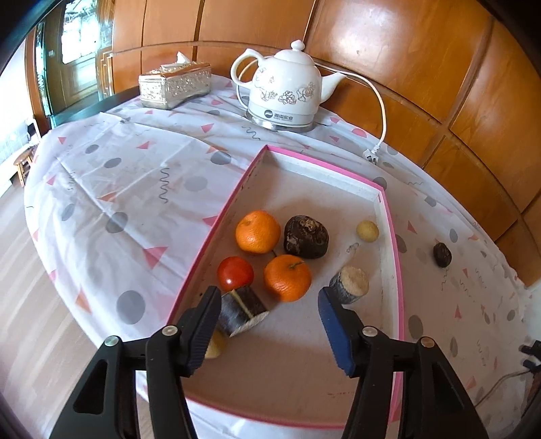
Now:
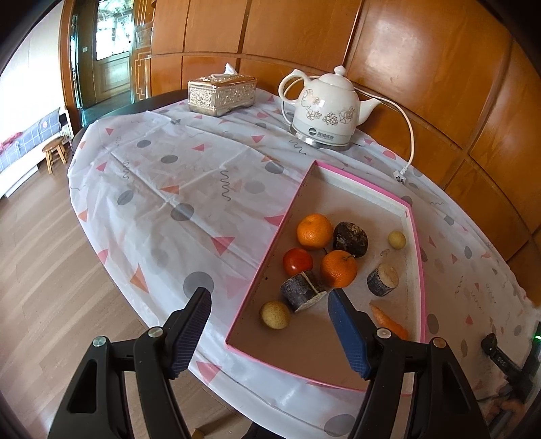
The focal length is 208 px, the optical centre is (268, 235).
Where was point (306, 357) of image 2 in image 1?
[251, 385]
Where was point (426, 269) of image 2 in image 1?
[405, 262]
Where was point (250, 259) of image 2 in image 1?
[182, 272]
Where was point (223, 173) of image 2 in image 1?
[163, 171]
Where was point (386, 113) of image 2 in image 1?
[353, 89]
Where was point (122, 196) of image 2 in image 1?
[65, 211]
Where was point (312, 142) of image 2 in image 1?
[269, 125]
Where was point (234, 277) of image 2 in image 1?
[165, 295]
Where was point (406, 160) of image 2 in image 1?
[378, 138]
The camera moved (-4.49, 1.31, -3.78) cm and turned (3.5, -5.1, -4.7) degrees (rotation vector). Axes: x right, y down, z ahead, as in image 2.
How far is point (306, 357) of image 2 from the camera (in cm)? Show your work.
In image 1: (251, 385)
Lens distortion: too large to triangulate
Depth ≈ 15.9 cm
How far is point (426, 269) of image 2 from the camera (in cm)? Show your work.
In image 1: (405, 262)
Lens distortion: too large to triangulate
Depth ≈ 25.2 cm
